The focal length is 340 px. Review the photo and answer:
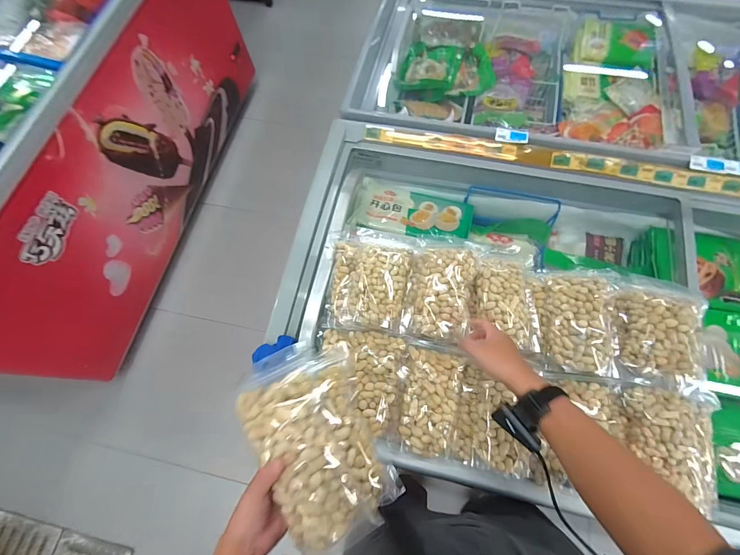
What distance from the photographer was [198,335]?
1709mm

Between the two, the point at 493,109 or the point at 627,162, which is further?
the point at 493,109

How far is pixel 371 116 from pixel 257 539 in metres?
0.91

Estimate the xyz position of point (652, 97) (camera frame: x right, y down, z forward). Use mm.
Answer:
(899, -575, 1085)

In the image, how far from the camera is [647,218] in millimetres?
908

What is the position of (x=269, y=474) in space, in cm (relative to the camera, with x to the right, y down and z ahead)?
(-11.8, 23.1, 40.0)

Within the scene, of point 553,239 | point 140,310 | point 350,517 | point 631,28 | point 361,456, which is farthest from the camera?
point 140,310

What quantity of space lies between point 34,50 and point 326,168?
1.27 m

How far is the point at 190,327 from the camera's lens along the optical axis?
1.68 m

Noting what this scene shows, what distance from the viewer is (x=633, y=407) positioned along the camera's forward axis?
618mm

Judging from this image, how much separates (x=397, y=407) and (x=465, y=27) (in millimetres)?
1375

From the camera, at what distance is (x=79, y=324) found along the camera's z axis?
1246mm

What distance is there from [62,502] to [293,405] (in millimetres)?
1721

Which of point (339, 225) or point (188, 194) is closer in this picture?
point (339, 225)

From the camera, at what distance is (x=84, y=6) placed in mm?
1346

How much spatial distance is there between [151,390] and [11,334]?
639 millimetres

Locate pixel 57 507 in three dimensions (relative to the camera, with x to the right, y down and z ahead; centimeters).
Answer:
(-126.4, 93.1, 137.8)

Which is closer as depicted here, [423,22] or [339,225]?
[339,225]

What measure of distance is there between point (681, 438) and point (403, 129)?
870 mm

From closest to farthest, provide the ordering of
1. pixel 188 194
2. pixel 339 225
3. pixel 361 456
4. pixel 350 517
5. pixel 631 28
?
1. pixel 350 517
2. pixel 361 456
3. pixel 339 225
4. pixel 631 28
5. pixel 188 194

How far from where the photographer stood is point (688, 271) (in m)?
0.77

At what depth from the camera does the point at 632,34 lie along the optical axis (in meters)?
1.15

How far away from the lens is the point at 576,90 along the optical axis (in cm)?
116.4
